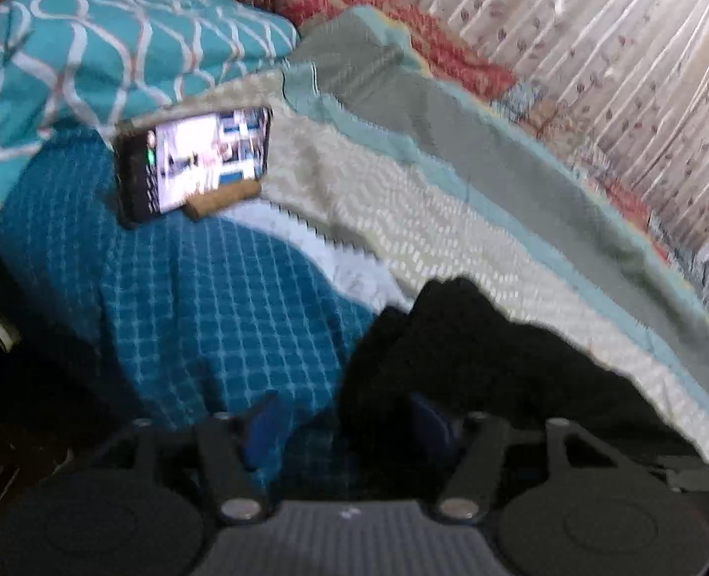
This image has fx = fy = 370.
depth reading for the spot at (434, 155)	58.9 cm
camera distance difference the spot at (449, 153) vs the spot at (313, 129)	12.2 cm
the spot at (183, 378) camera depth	16.7 cm
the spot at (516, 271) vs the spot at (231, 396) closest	The spot at (231, 396)
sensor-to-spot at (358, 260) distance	28.3 cm
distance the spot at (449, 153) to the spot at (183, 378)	58.7 cm
